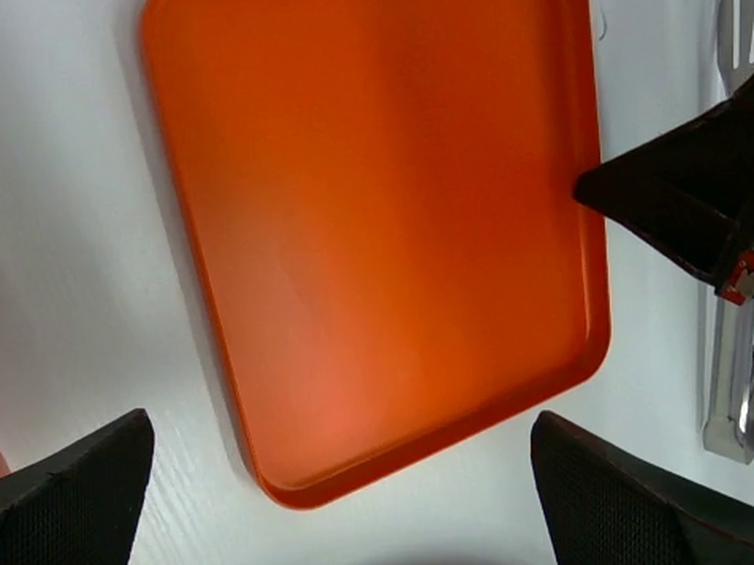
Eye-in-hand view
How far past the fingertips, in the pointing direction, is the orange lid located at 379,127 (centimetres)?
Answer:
12.8
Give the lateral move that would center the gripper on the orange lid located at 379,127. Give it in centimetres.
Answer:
right 1.3
